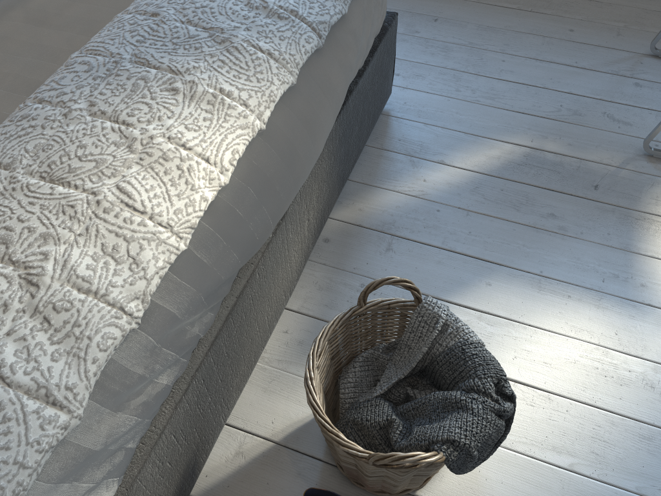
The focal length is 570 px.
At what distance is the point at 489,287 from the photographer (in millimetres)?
1439

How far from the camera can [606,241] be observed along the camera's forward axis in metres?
1.52

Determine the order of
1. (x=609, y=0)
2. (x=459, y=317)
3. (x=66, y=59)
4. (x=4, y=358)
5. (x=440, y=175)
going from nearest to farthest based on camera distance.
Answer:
1. (x=4, y=358)
2. (x=66, y=59)
3. (x=459, y=317)
4. (x=440, y=175)
5. (x=609, y=0)

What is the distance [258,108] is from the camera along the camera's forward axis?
100cm

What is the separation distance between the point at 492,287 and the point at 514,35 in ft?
3.83

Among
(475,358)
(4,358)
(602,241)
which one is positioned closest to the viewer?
(4,358)

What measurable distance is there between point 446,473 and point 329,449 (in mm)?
242

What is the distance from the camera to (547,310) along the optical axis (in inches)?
54.9

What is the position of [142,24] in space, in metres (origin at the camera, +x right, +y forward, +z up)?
(-0.35, 1.07, 0.44)

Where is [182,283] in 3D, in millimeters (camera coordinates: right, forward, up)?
(-222, 857, -38)

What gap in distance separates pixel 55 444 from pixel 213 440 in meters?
0.51

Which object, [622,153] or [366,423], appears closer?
[366,423]

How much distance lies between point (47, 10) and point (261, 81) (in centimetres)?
55

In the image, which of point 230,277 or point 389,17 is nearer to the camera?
point 230,277

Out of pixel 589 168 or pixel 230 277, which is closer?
pixel 230 277

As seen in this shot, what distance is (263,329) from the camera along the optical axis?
4.08 ft

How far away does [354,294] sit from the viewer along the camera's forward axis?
4.68ft

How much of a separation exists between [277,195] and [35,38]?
0.60m

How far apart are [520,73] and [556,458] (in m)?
1.33

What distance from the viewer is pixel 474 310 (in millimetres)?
1399

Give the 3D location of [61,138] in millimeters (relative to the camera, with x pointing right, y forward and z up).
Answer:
(-416, 884, 185)

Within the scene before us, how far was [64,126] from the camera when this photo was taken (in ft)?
2.96

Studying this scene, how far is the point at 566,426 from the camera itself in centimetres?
122
